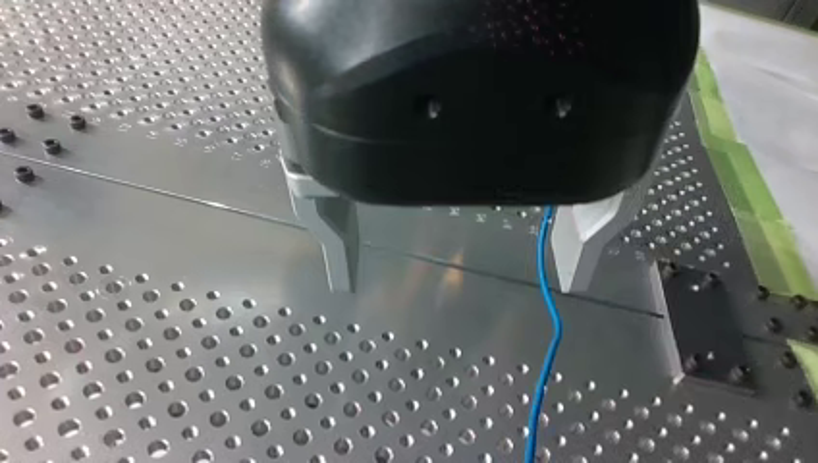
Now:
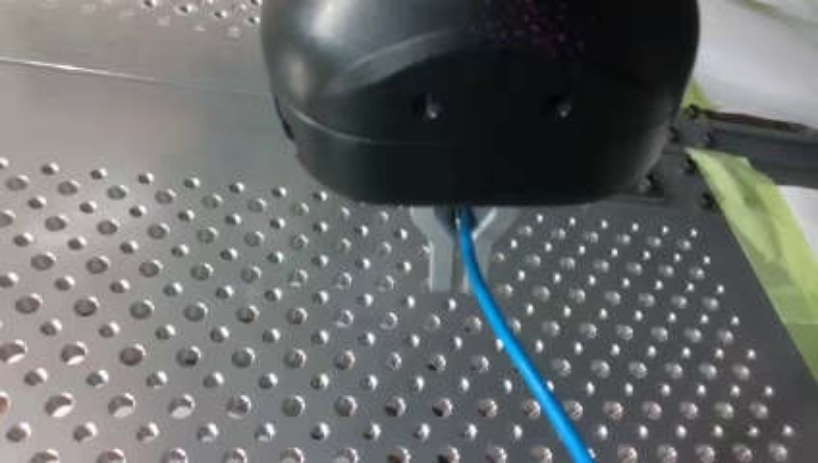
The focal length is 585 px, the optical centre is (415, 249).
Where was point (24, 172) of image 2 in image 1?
[194, 295]
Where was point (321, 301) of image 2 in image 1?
[407, 444]
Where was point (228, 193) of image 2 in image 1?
[346, 333]
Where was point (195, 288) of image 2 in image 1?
[306, 415]
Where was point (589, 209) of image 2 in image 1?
[676, 391]
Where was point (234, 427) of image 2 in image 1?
out of view
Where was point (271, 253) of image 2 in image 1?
[372, 392]
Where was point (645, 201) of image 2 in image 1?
[736, 391]
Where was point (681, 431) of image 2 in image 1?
out of view
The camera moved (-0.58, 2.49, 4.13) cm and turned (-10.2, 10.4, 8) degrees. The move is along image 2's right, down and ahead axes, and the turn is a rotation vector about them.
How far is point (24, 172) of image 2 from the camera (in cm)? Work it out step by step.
Match in image 1: (194, 295)
Lens distortion: small
With the camera's turn undone = (194, 295) rotated by (10.2, -10.4, -8) degrees = (65, 231)
Disparity in y = 231 - 172 = 59 px
Pixels from centre = 231 - 249 = -18 px
Depth = (focal length * move down - pixels from centre * move ahead) / disparity = (585 * 2.49 - (-18) * 4.13) / 59 = (1456.65 - (-74.34)) / 59 = 1530.99 / 59 = 25.9 cm
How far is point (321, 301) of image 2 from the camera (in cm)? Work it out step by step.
Match in image 1: (407, 444)
Lens distortion: small
With the camera's turn undone = (407, 444) rotated by (10.2, -10.4, -8) degrees = (322, 342)
Disparity in y = 342 - 301 = 41 px
Pixels from centre = 342 - 249 = 93 px
Depth = (focal length * move down - pixels from centre * move ahead) / disparity = (585 * 2.49 - 93 * 4.13) / 41 = (1456.65 - 384.09) / 41 = 1072.56 / 41 = 26.2 cm
